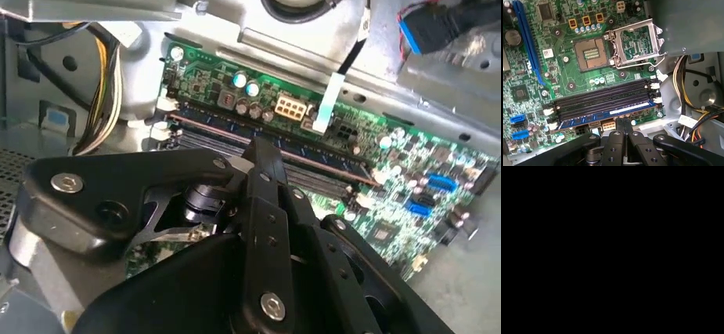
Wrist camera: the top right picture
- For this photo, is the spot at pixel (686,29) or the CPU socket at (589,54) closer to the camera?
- The spot at pixel (686,29).
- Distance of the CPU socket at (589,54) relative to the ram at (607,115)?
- Just about 8.7 cm.
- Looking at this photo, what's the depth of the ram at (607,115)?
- The depth is 19.9 cm.
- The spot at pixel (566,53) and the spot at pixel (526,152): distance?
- About 16.5 cm.
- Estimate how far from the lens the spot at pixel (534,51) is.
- It's about 19.9 cm away.
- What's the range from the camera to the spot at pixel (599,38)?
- It's about 20.7 cm away.
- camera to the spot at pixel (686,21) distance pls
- It's 14.0 cm away.
